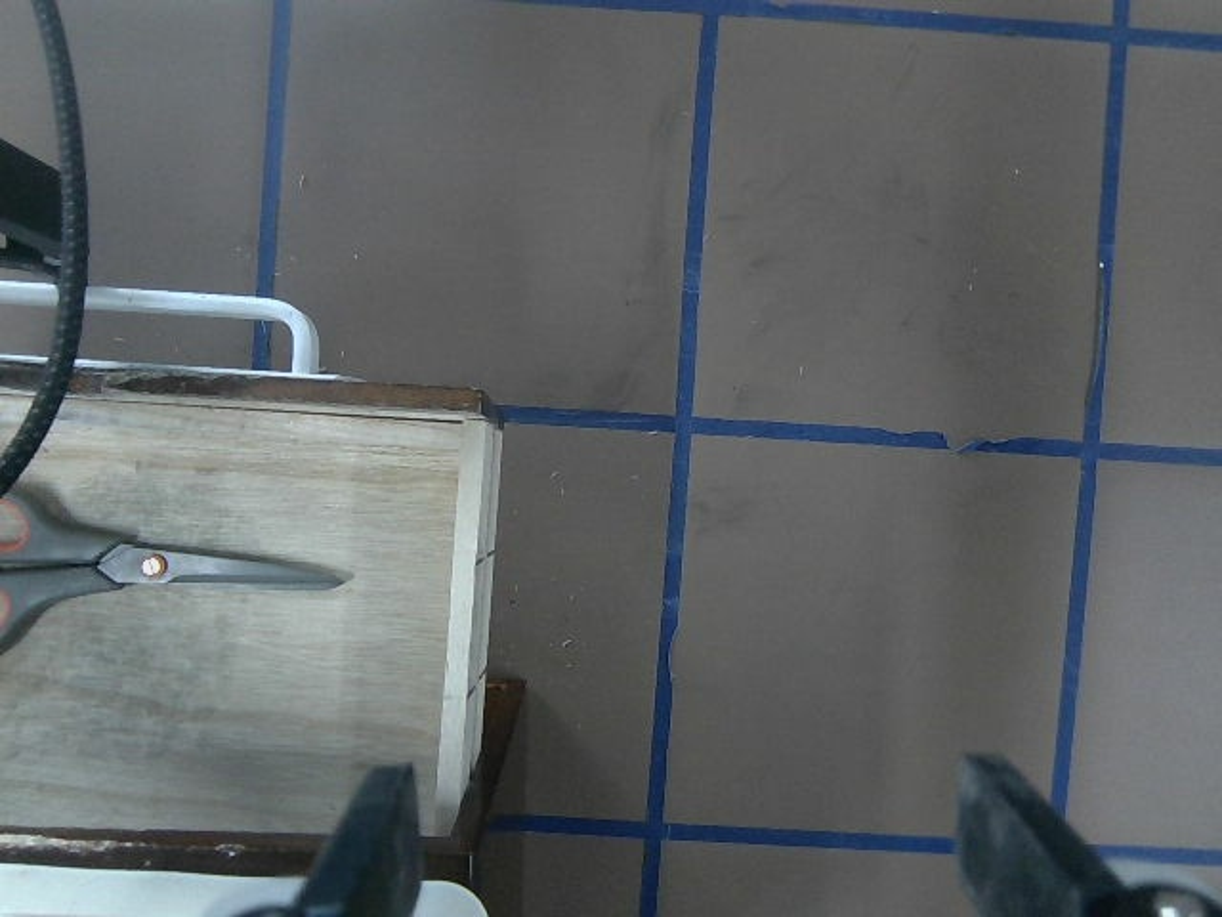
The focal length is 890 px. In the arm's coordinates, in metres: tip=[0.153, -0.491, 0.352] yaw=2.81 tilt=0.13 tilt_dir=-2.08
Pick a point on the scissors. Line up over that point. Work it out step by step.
Scissors: pixel (58, 558)
Where the gripper would land: (628, 578)
Error right in the picture ≈ -0.249 m
Error up in the picture ≈ 0.027 m
Picture right, in the arm's axes = (cos(yaw), sin(yaw)) = (cos(2.81), sin(2.81)) = (-0.946, 0.326)
Picture up, in the arm's axes = (-sin(yaw), cos(yaw)) = (-0.326, -0.946)
Move = error right * picture right + error up * picture up = -0.249 * (-0.946, 0.326) + 0.027 * (-0.326, -0.946) = (0.227, -0.107) m
Goal = tip + move = (0.153, -0.491) + (0.227, -0.107) = (0.380, -0.598) m
Length of the move = sqrt(0.227^2 + (-0.107)^2) = 0.251 m
Lined up to begin with (within 0.02 m)? 0.251 >= 0.02, so no
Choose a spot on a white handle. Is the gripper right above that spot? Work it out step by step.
White handle: pixel (14, 291)
Where the gripper would land: (628, 578)
Error right in the picture ≈ -0.254 m
Error up in the picture ≈ 0.140 m
Picture right, in the arm's axes = (cos(yaw), sin(yaw)) = (cos(2.81), sin(2.81)) = (-0.946, 0.326)
Picture up, in the arm's axes = (-sin(yaw), cos(yaw)) = (-0.326, -0.946)
Move = error right * picture right + error up * picture up = -0.254 * (-0.946, 0.326) + 0.140 * (-0.326, -0.946) = (0.195, -0.215) m
Goal = tip + move = (0.153, -0.491) + (0.195, -0.215) = (0.348, -0.706) m
Length of the move = sqrt(0.195^2 + (-0.215)^2) = 0.290 m
Lined up (within 0.02 m)? 0.290 >= 0.02, so no
